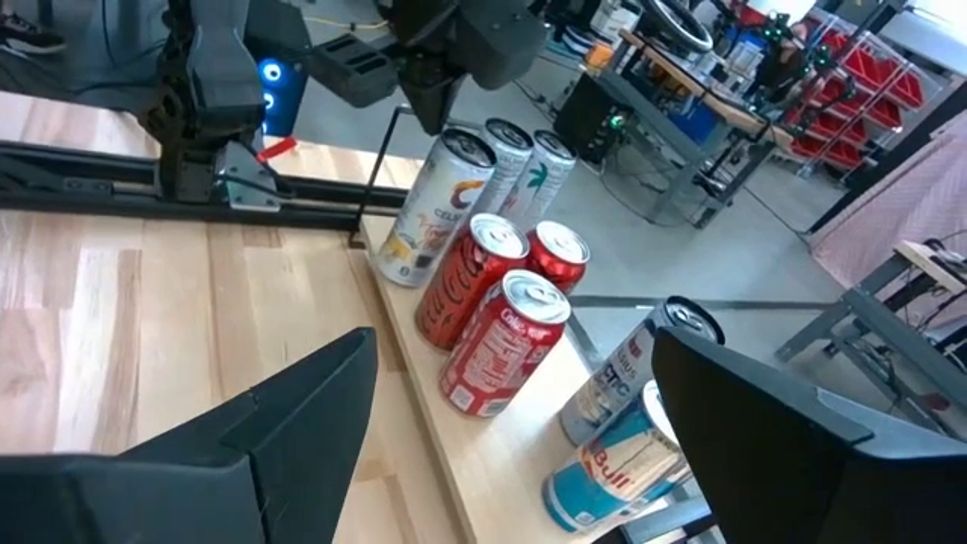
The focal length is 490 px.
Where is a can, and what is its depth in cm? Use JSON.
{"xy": [515, 327], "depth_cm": 35.2}
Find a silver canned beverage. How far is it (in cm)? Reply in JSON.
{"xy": [609, 390], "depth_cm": 40.5}
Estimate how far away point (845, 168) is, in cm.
553.7
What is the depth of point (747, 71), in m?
3.13
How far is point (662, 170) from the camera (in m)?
3.54
